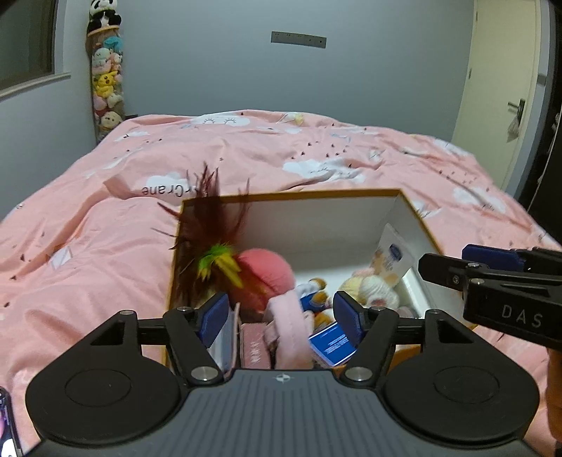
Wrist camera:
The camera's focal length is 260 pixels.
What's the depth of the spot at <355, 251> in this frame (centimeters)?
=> The spot at <355, 251> sits about 35.7 cm away.
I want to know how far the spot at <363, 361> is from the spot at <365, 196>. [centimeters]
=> They're about 26.4 cm apart.
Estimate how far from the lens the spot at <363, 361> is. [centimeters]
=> 6.4 cm.
